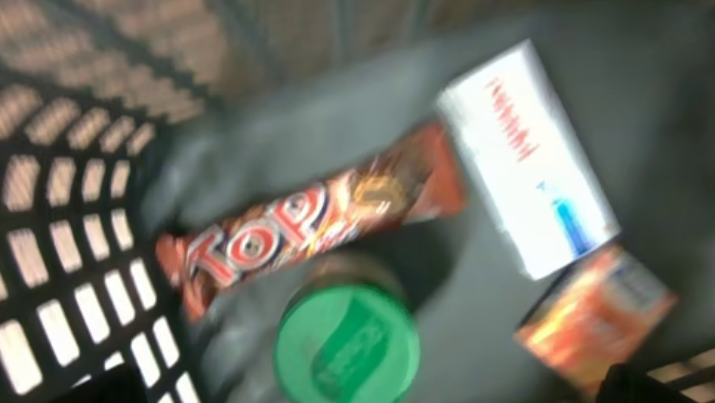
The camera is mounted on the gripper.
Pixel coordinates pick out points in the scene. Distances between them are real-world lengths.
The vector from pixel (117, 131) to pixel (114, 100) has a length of 0.037 metres.
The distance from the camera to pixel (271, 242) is 0.268 metres.
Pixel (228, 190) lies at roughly 0.287 metres from the camera.
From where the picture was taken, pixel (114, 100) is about 0.201 metres away.
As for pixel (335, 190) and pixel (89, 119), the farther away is pixel (335, 190).
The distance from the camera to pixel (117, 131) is 0.234 metres.
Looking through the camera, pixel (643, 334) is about 0.272 metres away.
